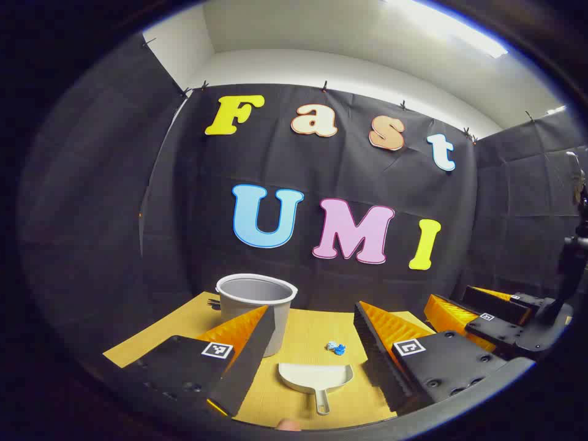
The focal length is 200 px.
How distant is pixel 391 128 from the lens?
97.9 cm

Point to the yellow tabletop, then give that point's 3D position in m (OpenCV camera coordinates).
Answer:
(309, 334), at (0.052, 0.504, 0.640)

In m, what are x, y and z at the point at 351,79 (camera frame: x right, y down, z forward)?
(0.412, -1.253, 1.093)

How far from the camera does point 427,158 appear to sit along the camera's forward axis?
94.7cm

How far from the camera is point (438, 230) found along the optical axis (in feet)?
2.92

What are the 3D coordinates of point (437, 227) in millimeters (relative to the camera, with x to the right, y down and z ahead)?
(809, 42, 892)

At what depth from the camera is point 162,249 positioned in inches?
34.89

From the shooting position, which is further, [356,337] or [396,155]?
[396,155]

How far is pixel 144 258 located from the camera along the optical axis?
82.9 cm

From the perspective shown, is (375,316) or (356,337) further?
(356,337)

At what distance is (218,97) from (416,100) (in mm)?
1487

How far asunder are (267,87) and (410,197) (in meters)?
1.22

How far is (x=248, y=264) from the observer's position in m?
0.93

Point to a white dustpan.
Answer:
(315, 377)

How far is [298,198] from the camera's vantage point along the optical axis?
0.94m

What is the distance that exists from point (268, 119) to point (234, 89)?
48.2cm

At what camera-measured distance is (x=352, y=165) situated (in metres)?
0.96

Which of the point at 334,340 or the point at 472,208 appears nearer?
the point at 334,340

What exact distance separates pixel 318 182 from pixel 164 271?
1002 mm

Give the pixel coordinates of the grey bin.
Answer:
[258, 303]
